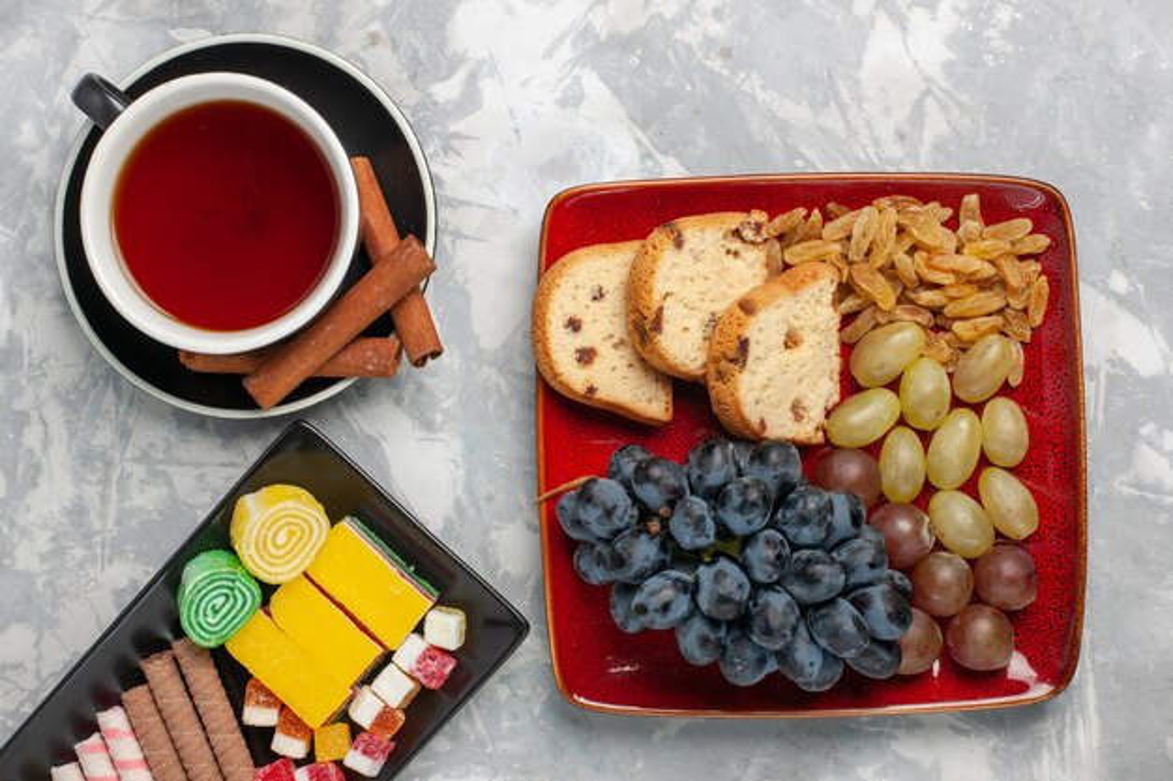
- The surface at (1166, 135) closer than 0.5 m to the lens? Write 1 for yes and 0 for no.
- 0
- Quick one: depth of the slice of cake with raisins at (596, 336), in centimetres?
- 76.2 cm
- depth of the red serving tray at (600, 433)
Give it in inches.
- 30.5 in
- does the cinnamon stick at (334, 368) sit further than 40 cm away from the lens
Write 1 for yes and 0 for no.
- 1
